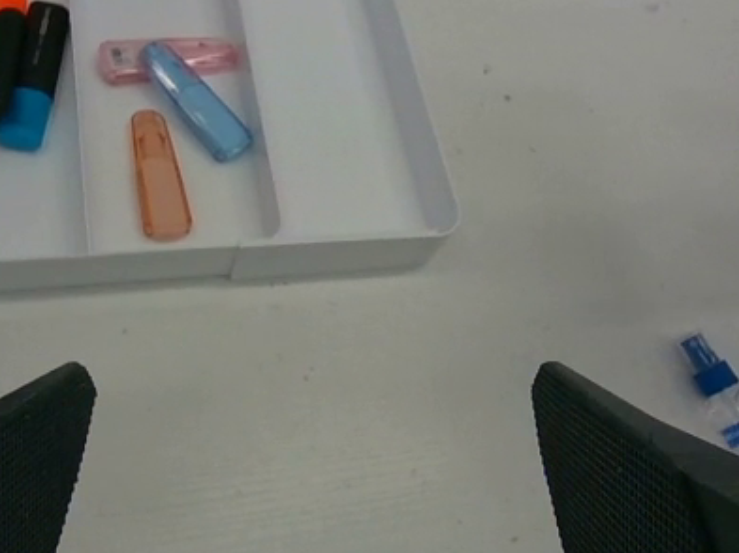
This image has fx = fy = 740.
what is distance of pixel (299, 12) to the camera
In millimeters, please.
520 mm
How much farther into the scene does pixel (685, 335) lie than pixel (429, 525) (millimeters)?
106 mm
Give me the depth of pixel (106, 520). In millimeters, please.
348 mm
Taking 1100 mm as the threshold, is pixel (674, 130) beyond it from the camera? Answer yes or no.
no
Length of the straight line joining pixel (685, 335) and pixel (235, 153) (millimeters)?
320 mm
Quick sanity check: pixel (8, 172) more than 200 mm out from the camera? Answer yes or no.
yes
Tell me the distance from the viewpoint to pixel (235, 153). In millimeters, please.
443 mm
